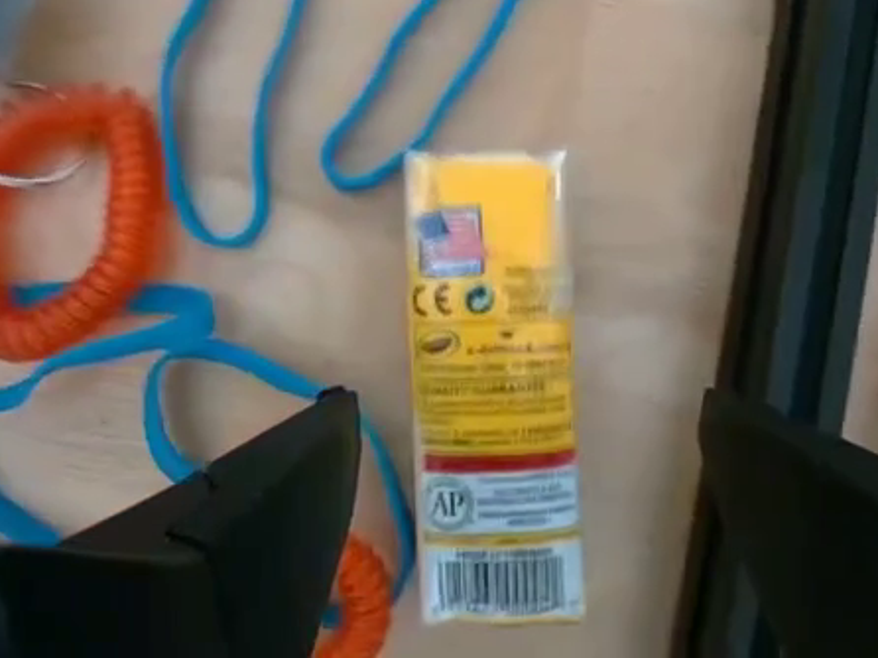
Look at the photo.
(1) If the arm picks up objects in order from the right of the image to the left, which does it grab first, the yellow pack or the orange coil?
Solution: the yellow pack
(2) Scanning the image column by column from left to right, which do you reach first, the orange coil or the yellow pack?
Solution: the orange coil
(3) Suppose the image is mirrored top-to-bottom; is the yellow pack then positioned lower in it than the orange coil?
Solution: no
